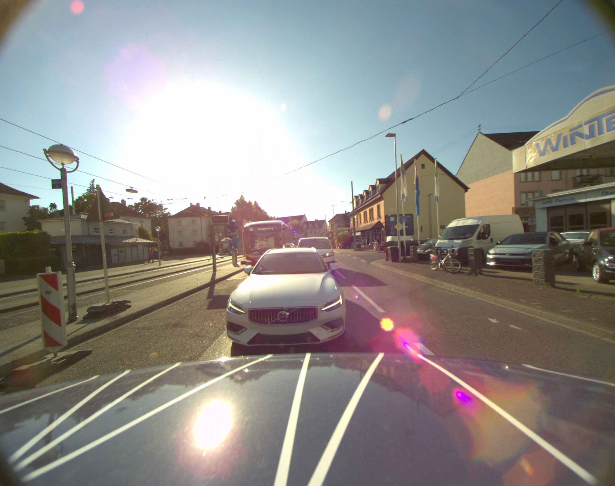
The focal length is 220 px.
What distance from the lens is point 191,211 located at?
60.3m

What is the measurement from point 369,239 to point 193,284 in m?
30.2

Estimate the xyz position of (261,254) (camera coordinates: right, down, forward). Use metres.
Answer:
(-3.09, 0.62, 14.01)

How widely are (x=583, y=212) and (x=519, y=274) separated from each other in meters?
12.2

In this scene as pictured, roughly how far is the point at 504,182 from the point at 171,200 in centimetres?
4086

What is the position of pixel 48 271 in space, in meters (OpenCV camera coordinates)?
(-23.17, 2.32, 19.25)

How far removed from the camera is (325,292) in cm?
357

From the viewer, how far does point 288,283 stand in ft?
12.5

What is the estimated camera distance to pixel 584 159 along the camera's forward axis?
6983 millimetres

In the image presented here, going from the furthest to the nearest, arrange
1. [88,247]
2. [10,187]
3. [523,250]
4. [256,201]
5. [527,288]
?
[256,201], [10,187], [88,247], [523,250], [527,288]

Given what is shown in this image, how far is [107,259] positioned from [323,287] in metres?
32.1

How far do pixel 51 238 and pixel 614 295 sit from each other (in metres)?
35.2

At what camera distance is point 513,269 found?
8.54 m

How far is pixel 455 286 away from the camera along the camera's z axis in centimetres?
720

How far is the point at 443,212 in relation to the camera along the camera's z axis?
29052 mm

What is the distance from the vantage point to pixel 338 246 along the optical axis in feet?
139

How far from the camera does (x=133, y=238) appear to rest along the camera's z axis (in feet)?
98.5

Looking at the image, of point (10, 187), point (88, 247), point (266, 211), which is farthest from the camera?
point (266, 211)

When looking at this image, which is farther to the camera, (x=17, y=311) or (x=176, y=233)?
(x=176, y=233)

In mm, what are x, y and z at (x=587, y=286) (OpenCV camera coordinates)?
(7953, 1158, 6165)

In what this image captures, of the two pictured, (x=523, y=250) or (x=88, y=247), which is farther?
(x=88, y=247)

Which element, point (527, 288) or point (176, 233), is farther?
point (176, 233)

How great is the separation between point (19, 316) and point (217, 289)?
527 centimetres
